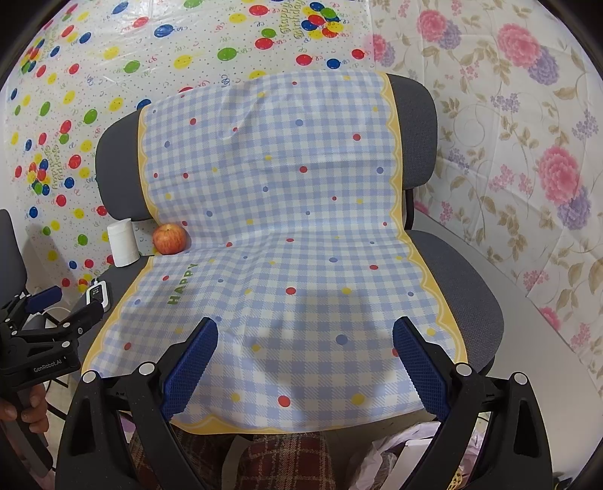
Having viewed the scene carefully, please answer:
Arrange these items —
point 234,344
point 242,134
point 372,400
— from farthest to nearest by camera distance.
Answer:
point 242,134, point 234,344, point 372,400

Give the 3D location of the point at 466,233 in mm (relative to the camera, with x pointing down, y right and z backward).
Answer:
(-62, 426, -498)

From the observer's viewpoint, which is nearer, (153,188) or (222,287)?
(222,287)

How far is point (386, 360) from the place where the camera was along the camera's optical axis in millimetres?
247

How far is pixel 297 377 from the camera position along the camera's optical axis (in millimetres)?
241

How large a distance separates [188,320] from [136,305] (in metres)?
0.148

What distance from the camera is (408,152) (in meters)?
0.422

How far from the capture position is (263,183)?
0.457 meters

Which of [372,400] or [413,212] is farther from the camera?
[413,212]

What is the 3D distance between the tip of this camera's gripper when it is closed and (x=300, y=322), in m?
0.179

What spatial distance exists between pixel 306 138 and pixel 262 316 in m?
0.341

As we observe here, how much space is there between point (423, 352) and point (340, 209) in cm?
44.3

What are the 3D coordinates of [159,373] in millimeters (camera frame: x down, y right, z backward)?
(42, -52, -64)

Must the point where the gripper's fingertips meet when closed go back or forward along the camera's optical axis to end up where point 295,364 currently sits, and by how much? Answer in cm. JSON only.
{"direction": "forward", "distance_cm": 12.3}

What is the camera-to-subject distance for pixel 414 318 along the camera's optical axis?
0.955 ft

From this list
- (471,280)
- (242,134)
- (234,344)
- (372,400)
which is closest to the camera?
(372,400)

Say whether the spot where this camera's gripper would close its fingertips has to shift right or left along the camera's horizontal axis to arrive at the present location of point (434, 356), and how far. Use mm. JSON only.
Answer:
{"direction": "right", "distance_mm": 49}

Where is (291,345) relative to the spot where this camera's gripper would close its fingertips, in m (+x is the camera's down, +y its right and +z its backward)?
(0.072, -0.016, -0.142)

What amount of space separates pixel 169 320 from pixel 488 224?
682mm

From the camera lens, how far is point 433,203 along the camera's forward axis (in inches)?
23.11

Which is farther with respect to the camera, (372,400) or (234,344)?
(234,344)

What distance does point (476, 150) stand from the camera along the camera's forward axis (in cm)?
38.6

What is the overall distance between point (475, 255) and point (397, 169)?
0.308 metres

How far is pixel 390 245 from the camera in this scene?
439 millimetres

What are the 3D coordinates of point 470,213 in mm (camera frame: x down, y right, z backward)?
(-110, 419, -469)

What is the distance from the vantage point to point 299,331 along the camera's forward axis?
0.948 feet

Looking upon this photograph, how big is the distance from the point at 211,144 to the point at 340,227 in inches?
12.71
